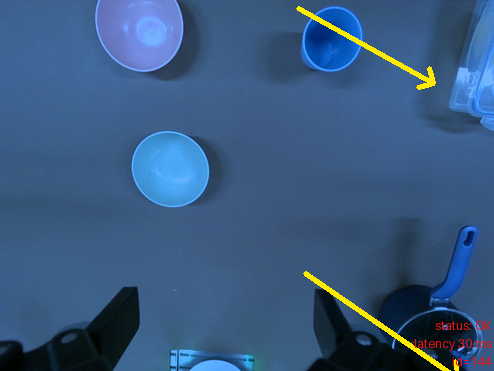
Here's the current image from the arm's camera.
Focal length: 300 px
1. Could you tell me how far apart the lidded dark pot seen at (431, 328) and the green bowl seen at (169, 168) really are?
Somewhere around 59.5 centimetres.
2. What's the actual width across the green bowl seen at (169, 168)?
Probably around 14.0 centimetres.
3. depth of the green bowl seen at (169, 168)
Approximately 57.1 centimetres.
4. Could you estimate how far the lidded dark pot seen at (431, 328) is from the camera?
Around 57.6 centimetres.
